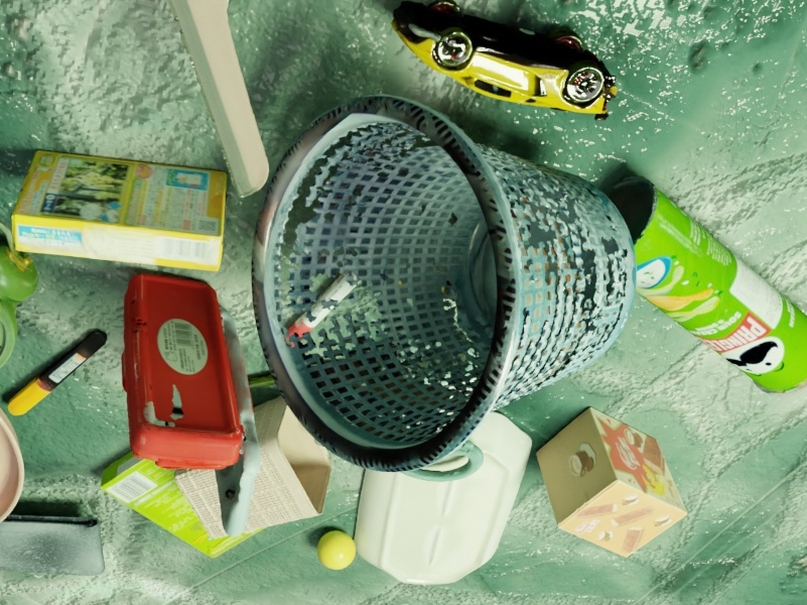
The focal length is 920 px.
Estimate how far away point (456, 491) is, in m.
0.918
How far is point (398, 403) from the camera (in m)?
0.801
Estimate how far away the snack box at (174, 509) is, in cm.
91.6
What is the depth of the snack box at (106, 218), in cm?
65.0
